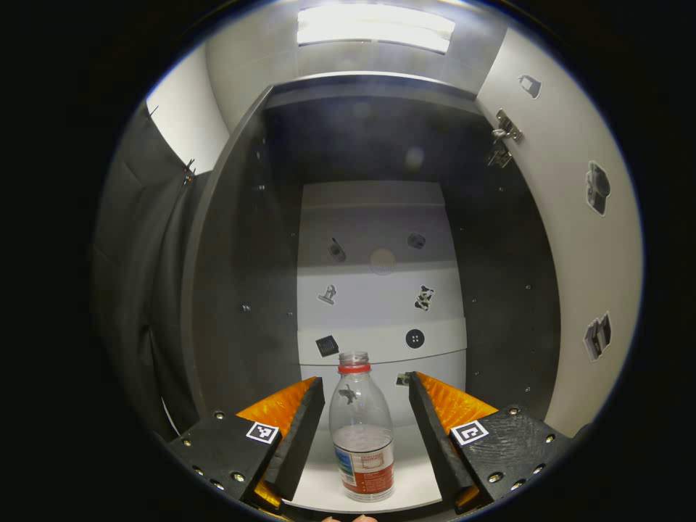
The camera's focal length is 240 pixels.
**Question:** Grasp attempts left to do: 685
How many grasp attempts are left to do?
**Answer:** There are 685 grasp attempts left to do.

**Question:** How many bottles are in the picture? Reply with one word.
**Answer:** One

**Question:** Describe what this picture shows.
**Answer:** A fisheye view shows a gripper with black and orange jaws around a clear plastic bottle, inside a dark-walled enclosure with a pale back panel dotted with stickers.

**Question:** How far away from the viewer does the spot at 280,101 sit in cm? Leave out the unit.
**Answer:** 28.6

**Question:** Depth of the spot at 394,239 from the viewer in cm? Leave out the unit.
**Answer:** 55.1

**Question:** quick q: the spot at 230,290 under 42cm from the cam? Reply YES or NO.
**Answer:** YES.

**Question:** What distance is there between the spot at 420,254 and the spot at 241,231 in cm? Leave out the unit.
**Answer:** 41.6

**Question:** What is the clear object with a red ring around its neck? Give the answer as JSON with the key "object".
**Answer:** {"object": "plastic bottle"}

